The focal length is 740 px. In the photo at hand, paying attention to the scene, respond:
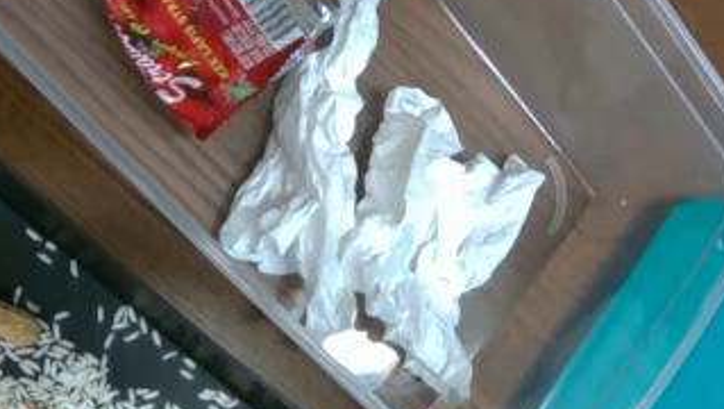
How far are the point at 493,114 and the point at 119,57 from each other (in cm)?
17.4

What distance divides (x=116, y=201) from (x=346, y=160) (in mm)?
93

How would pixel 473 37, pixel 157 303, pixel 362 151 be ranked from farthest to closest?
pixel 473 37 > pixel 362 151 > pixel 157 303

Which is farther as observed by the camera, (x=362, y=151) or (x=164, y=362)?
(x=362, y=151)

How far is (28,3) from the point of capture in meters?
0.285

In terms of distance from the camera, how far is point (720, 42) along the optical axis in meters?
0.422

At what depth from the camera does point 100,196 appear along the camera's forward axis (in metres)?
0.292

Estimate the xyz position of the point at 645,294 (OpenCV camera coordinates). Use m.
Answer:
(0.150, 0.047, 0.383)

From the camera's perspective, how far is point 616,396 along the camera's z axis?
280 mm

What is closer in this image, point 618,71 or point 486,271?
point 618,71

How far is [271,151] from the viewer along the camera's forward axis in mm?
311

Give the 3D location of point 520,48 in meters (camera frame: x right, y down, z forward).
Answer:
(0.074, -0.072, 0.343)

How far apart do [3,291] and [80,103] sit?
0.252ft

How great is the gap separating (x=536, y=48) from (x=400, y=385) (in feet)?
0.538

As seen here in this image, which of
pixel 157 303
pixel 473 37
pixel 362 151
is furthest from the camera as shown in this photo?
pixel 473 37

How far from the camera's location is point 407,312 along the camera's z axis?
1.037 ft

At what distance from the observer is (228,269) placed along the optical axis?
11.16 inches

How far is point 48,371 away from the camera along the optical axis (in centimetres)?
27.8

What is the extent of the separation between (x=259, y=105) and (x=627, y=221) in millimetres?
202

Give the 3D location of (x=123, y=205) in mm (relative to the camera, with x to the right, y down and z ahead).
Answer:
(-95, 1, 295)

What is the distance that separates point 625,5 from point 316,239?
5.93 inches

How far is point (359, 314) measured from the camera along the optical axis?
32.2 centimetres

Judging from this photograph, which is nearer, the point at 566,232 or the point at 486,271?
the point at 486,271
